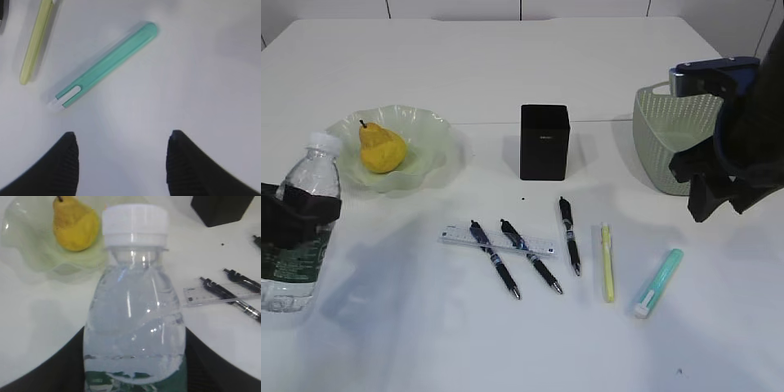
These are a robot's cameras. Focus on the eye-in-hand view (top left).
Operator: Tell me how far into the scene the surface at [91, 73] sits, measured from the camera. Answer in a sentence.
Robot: From the lens, the surface at [91, 73] is about 249 millimeters away.
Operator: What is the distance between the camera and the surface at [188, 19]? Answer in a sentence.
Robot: Looking through the camera, the surface at [188, 19] is about 249 millimeters away.
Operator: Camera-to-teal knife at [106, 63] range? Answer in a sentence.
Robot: The image puts the teal knife at [106, 63] at a depth of 248 millimeters.
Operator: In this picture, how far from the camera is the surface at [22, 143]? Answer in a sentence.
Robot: The camera is separated from the surface at [22, 143] by 272 millimeters.
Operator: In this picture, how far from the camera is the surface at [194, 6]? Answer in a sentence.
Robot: Relative to the camera, the surface at [194, 6] sits at a depth of 246 millimeters.
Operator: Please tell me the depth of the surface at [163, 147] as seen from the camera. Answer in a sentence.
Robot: Seen from the camera, the surface at [163, 147] lies at a depth of 280 millimeters.
